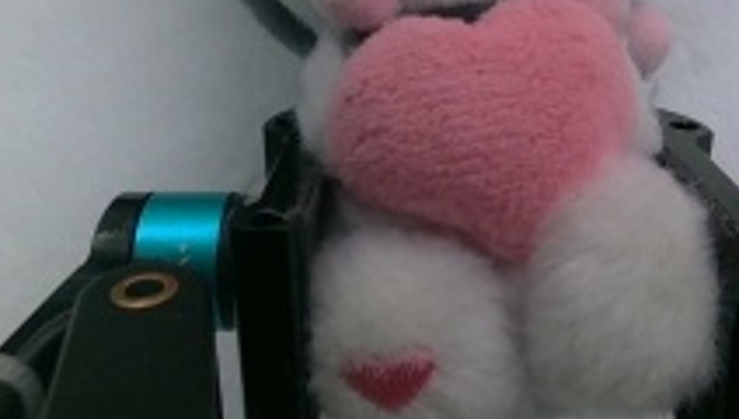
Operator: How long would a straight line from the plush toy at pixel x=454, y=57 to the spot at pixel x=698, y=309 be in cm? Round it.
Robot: 3
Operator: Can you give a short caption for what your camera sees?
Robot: Fluffy toy with a plush heart
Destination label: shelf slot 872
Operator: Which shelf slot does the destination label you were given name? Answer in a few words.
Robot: Shelf slot 872
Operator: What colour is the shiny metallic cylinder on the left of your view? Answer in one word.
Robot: Blue
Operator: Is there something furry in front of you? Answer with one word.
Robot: Yes
